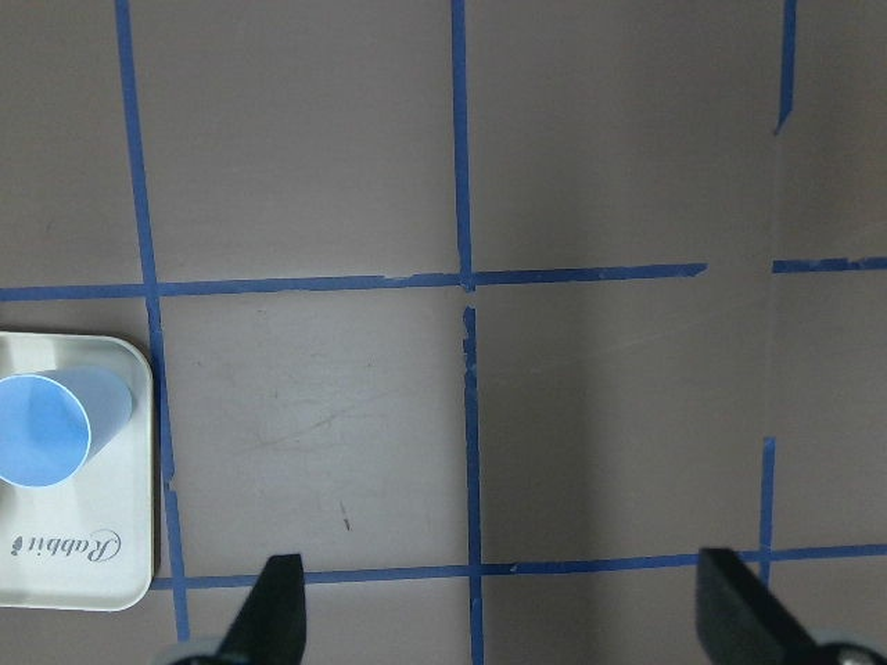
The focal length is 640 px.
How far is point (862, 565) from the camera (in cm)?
54.1
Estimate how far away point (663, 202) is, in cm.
49.2
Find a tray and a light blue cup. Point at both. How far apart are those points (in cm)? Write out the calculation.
Tray: at (81, 554), depth ~ 51.6 cm
Light blue cup: at (60, 414), depth ~ 48.7 cm
Offset in the image plane ~ 11.7 cm
Depth offset = 51.6 - 48.7 = 2.9 cm
Straight-line distance = sqrt(offset in the image plane**2 + depth offset**2) = sqrt(11.7**2 + 2.9**2) = 12.1 cm
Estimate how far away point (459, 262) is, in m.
0.494
